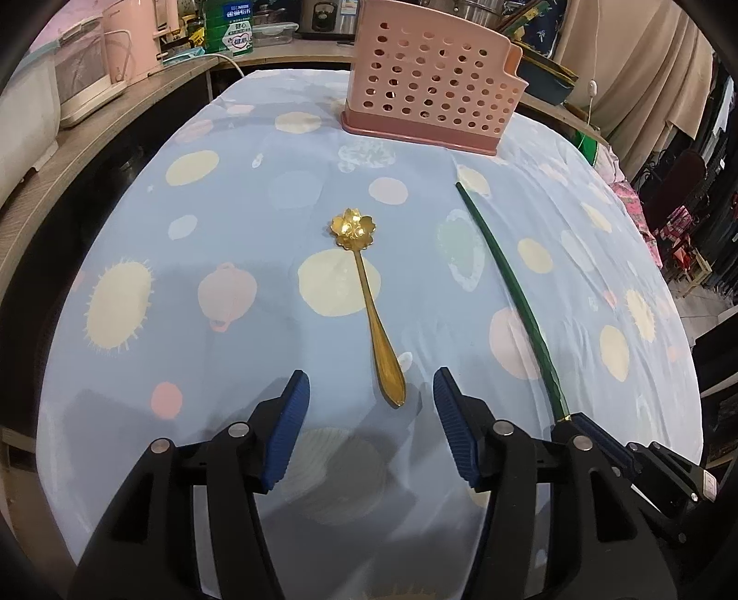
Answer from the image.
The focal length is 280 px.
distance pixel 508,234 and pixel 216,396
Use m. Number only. 0.227
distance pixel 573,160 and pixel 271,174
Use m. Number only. 0.493
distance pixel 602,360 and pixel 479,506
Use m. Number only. 0.144
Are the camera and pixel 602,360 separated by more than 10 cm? Yes
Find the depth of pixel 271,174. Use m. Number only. 0.198
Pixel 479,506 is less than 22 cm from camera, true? Yes
